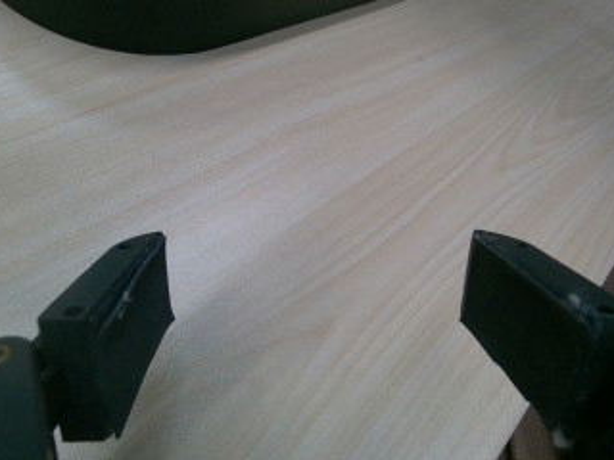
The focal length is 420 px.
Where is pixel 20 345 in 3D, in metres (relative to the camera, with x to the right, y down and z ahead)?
(-0.044, 0.018, 0.061)

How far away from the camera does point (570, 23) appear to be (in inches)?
13.92

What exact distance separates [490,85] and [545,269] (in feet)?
0.714

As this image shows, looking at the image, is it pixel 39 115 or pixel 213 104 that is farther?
pixel 213 104

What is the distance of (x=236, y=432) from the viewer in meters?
0.123

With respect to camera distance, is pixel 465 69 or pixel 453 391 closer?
pixel 453 391

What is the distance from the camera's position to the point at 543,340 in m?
0.077

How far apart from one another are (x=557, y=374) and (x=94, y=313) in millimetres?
78

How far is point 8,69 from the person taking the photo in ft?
0.504

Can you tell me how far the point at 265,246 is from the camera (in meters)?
0.157

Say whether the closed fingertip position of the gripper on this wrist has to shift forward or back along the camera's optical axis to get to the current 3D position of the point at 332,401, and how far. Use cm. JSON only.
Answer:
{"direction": "forward", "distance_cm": 2.3}

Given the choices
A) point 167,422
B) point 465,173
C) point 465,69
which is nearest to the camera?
point 167,422

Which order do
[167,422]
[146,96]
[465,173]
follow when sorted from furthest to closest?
[465,173] > [146,96] > [167,422]

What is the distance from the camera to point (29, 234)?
0.128 m

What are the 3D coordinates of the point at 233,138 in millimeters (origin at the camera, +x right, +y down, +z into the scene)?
(-32, -39, 176)

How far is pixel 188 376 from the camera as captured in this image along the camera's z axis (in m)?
0.125

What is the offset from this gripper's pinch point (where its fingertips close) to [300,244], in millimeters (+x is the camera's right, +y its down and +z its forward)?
(-4, -2, 48)

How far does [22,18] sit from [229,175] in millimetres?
112

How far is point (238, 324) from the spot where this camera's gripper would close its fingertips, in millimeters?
42

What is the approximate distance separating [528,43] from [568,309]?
30.5cm

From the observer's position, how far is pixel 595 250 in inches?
8.67

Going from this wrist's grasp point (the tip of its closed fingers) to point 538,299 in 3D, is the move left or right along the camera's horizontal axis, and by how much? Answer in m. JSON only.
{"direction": "right", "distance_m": 0.040}

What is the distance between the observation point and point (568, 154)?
256 millimetres

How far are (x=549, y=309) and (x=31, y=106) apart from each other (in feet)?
0.575

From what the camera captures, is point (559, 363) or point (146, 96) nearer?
point (559, 363)

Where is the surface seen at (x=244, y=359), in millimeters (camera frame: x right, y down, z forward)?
(-20, 42, 134)

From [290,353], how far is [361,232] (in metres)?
0.060
